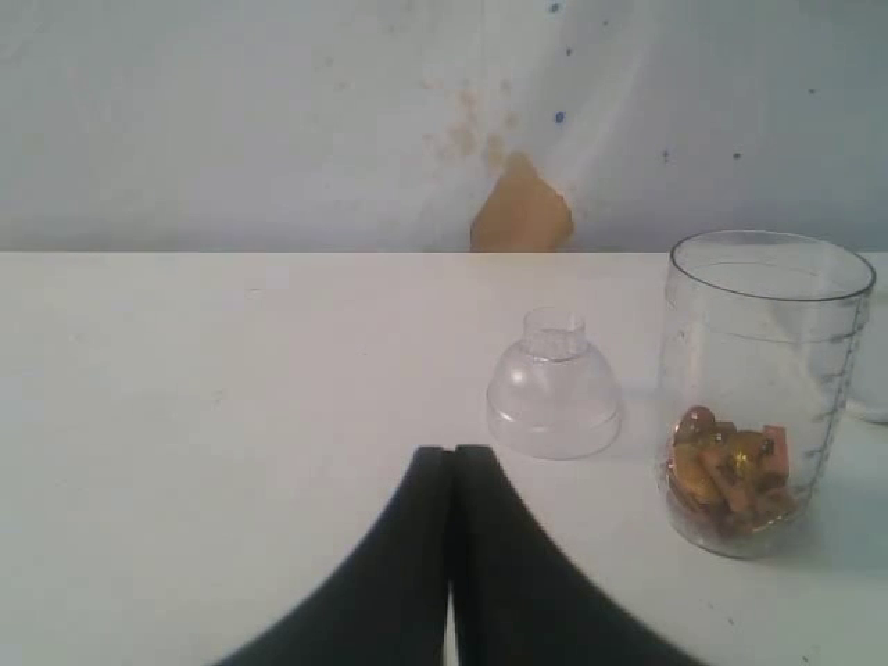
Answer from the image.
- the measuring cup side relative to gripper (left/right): right
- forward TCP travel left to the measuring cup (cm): 12.2
